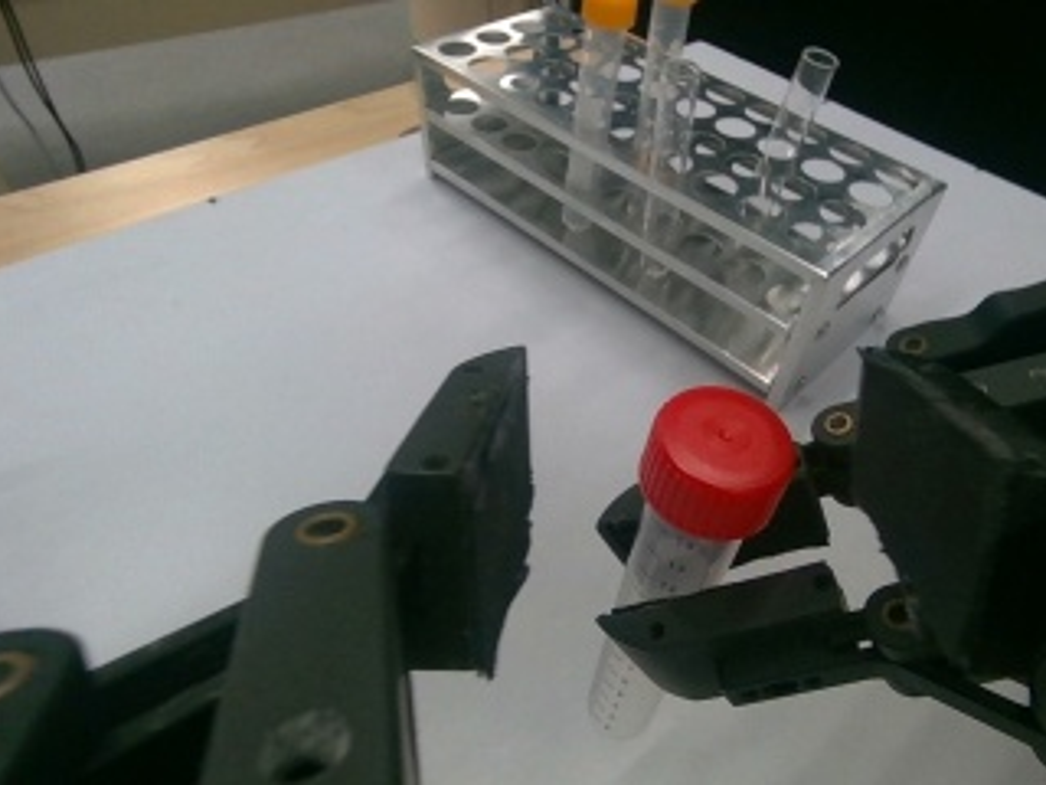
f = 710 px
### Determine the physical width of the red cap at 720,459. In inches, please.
0.8 inches.

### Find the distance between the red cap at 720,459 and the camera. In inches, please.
3.8 inches.

